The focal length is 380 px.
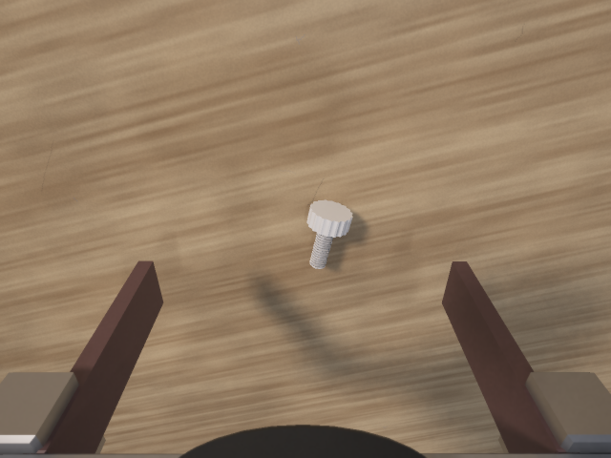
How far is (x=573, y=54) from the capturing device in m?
0.146

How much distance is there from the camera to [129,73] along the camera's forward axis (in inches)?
5.66

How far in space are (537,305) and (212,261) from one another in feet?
0.593

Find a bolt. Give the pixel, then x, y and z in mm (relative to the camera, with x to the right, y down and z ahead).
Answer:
(327,225), at (9, -1, 160)

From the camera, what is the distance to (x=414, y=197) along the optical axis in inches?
6.94

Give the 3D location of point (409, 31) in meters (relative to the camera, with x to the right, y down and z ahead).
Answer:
(0.038, -0.073, 0.140)

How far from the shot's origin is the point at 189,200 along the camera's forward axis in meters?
0.172

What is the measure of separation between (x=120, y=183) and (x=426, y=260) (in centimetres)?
15.0

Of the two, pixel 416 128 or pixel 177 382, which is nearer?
pixel 416 128

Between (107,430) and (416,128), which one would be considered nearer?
(416,128)

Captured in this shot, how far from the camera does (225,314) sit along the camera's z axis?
209 mm

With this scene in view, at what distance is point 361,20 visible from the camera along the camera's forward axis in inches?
5.41

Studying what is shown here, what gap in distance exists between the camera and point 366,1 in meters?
0.134

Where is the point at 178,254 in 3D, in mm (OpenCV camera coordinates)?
(-63, 12, 187)

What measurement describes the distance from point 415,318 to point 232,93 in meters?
0.154

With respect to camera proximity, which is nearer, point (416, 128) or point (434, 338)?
point (416, 128)

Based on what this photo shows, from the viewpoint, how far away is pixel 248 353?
0.226m

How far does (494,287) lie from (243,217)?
13.9 centimetres
